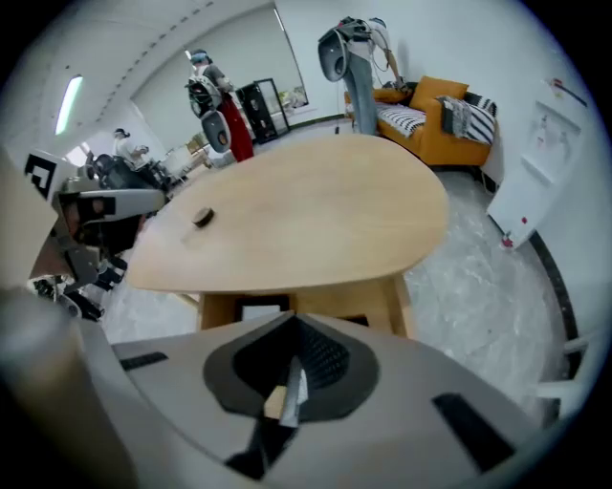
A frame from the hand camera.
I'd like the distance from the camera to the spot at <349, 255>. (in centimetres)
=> About 15.9 cm
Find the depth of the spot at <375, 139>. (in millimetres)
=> About 326 mm
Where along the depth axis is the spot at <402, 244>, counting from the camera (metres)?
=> About 0.147 m
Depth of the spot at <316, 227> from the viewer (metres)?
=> About 0.197 m
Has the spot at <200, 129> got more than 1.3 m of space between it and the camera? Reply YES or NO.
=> YES
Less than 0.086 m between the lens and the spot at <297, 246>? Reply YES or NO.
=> NO
